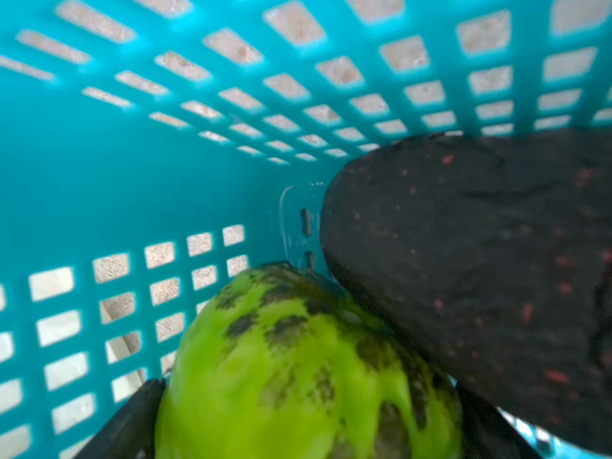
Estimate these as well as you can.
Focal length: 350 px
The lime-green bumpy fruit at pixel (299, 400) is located 3.4 cm from the end effector's fingertips.
